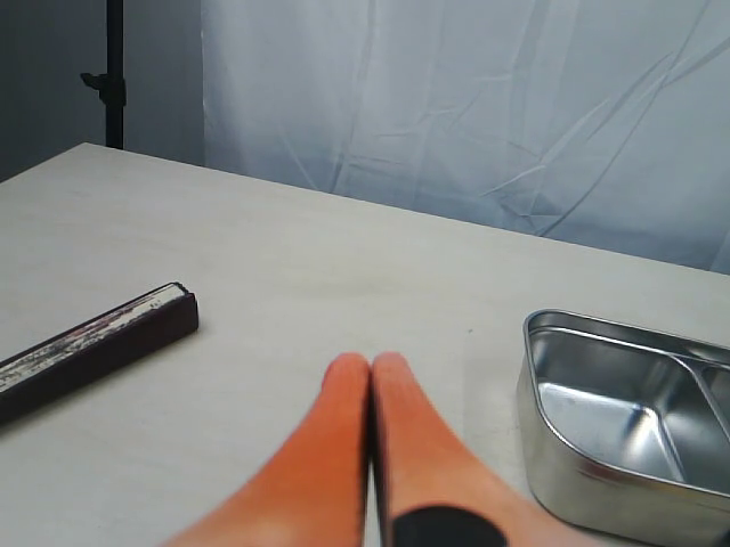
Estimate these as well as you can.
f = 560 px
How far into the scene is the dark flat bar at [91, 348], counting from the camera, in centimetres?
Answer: 36.7
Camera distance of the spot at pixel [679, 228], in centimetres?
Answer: 75.8
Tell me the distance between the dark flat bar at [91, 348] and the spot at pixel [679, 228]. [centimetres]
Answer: 72.0
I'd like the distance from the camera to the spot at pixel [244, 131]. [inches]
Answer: 30.9
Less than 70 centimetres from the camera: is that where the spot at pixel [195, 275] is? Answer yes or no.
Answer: Yes.
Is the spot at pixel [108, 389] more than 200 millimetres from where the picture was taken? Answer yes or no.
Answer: Yes.
